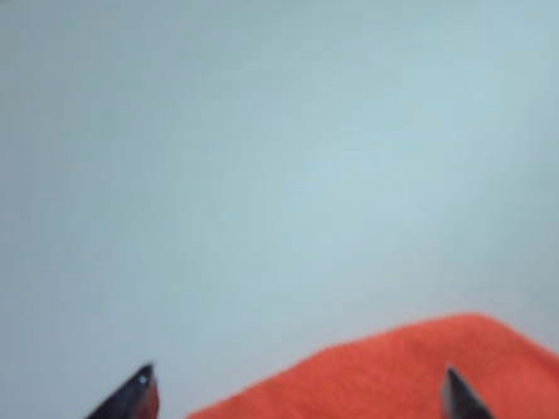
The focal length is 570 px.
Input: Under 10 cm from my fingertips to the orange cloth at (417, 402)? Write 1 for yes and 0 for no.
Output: 0
